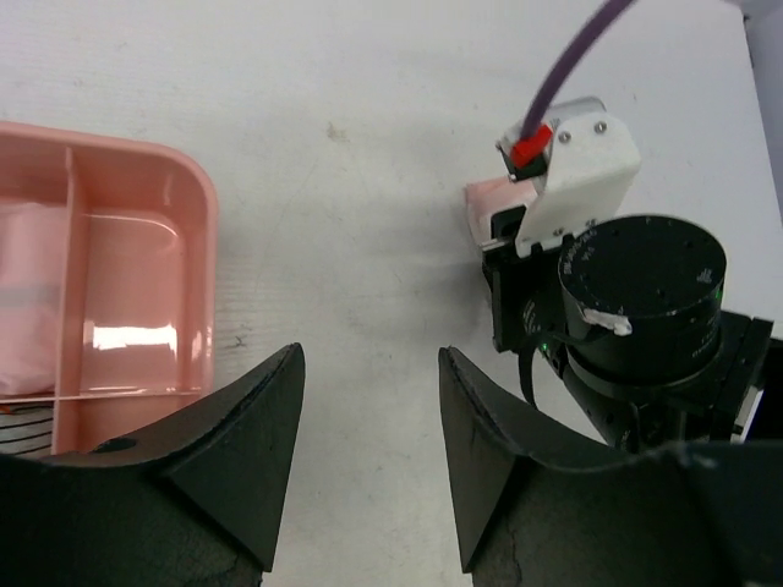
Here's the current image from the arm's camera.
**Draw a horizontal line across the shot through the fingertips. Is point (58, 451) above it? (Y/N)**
N

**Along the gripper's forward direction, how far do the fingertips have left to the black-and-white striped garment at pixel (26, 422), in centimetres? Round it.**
~1 cm

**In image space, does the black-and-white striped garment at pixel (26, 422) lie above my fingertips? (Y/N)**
N

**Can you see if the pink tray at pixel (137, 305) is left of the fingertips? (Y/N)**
Y

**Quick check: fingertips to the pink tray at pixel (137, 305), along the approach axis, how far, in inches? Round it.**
~4 in

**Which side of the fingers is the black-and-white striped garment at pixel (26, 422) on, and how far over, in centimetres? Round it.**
Left 16 cm

